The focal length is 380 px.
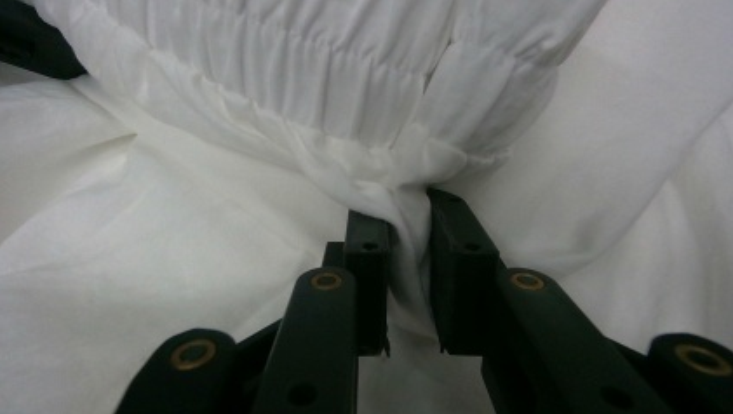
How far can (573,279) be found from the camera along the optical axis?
0.116 metres

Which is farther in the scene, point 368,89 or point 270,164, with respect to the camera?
point 270,164

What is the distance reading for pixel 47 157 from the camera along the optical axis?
134 millimetres

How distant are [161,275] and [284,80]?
0.253ft

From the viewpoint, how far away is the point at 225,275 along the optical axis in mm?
123

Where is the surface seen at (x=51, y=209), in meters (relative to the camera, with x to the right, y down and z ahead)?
(-0.112, 0.001, 0.134)

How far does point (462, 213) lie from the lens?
9.0 cm

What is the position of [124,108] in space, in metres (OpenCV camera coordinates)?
(-0.089, -0.036, 0.139)

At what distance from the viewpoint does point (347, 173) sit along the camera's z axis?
0.099 m

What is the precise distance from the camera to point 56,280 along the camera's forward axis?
122 millimetres

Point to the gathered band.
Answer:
(347, 77)

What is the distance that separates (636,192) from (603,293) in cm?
3.5

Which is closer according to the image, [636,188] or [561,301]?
[561,301]

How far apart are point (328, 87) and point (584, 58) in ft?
0.383

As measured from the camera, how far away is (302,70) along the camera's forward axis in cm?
9.4

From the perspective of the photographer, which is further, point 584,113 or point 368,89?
point 584,113

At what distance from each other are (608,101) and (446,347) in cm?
11.7

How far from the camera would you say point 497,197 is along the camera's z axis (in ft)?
0.414
